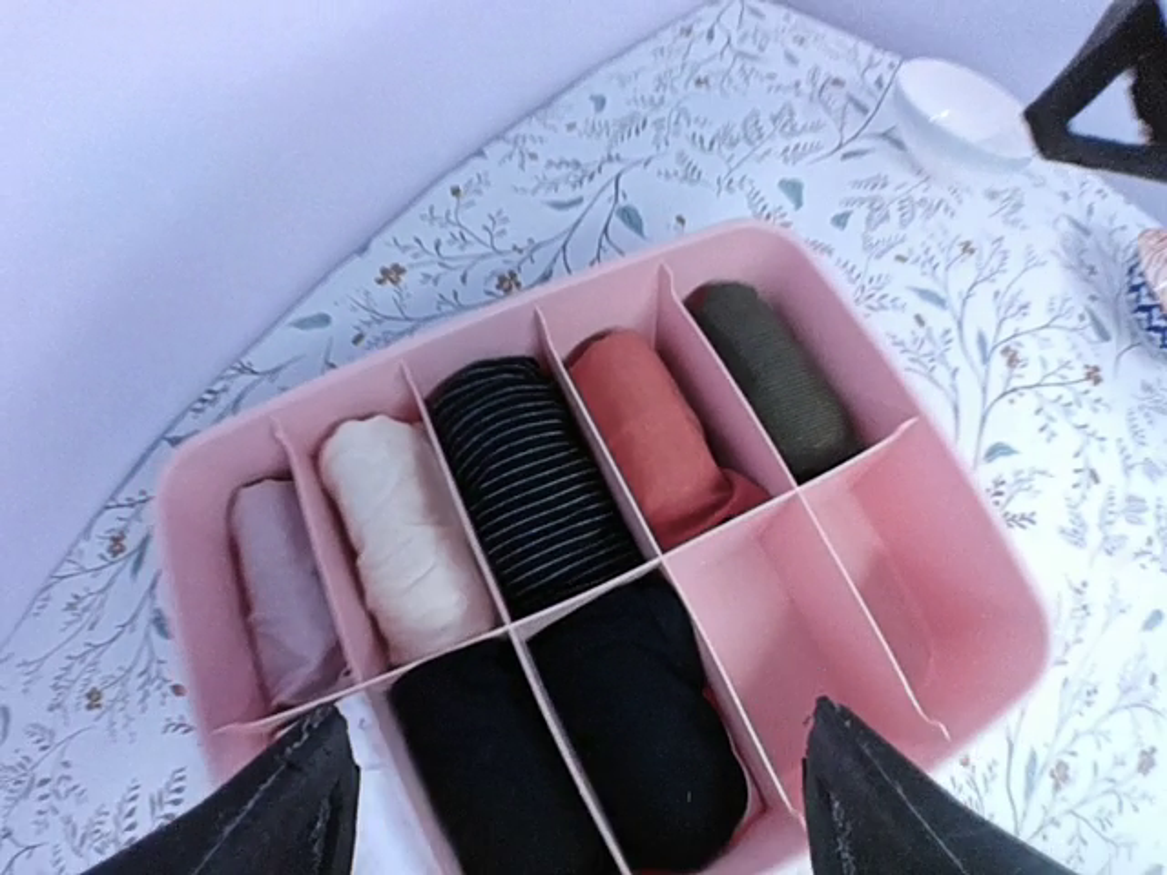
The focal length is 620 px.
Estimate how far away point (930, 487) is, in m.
0.228
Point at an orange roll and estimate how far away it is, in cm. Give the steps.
Position in the image: (650, 431)
Endpoints: (613, 330), (716, 525)
Apparent size = √((716 - 613)² + (525 - 330)²) = 221 px
Physical size ≈ 9.8 cm
Depth = focal length · physical size / apparent size = 620 · 9.8 / 221 = 27.5 cm
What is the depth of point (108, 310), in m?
0.256
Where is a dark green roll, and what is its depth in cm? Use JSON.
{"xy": [766, 374], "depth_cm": 26.0}
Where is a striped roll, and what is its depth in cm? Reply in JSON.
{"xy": [520, 474], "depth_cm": 24.0}
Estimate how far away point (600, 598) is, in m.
0.222
